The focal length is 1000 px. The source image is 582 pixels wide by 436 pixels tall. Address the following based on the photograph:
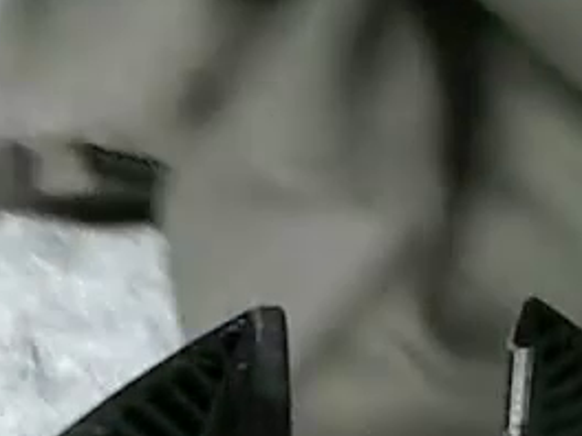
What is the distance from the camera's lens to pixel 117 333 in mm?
217

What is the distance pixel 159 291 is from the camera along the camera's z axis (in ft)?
0.70

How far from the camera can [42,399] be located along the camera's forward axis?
223 mm

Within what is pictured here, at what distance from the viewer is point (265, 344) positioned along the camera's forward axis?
0.403ft

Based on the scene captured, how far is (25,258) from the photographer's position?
211 millimetres

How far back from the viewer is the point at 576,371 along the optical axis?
4.43 inches

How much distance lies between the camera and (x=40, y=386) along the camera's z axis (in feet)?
0.73

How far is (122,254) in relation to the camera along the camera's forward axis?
8.27 inches

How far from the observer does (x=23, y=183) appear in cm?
20.5
